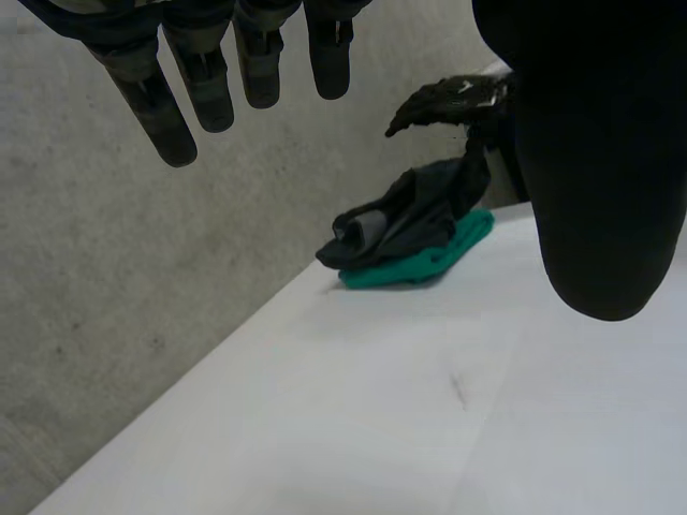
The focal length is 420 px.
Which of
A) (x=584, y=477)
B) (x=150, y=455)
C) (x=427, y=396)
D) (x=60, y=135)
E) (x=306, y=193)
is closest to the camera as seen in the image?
(x=584, y=477)

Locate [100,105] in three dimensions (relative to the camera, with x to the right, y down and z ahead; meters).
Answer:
(-0.391, -0.249, 0.669)

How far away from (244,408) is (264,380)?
49 mm

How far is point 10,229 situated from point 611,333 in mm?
718

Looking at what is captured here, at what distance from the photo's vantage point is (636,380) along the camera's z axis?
300 millimetres

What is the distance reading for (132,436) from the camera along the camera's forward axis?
597 mm

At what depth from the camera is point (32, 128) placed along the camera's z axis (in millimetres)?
599

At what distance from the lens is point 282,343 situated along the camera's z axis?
2.072ft

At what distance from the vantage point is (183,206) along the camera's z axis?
0.751 meters

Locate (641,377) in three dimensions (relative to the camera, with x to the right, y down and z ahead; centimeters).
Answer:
(21.4, 8.4, 30.1)

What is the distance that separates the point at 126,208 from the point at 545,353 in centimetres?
63.6

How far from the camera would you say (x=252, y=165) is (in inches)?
34.34

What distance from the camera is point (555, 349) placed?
1.195 ft

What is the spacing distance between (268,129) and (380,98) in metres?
0.464

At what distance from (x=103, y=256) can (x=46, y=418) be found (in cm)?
23.7

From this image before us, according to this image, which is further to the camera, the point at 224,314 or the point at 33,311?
the point at 224,314

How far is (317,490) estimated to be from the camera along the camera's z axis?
345 mm

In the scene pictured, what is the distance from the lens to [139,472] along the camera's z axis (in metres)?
0.497

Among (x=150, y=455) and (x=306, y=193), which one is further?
(x=306, y=193)

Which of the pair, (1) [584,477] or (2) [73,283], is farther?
(2) [73,283]

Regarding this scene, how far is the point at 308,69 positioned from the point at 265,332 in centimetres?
67.1

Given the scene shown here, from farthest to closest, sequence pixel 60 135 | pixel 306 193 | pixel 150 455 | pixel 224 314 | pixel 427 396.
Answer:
pixel 306 193 → pixel 224 314 → pixel 60 135 → pixel 150 455 → pixel 427 396

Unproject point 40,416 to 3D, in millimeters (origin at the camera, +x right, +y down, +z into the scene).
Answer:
(-412, 211, 565)
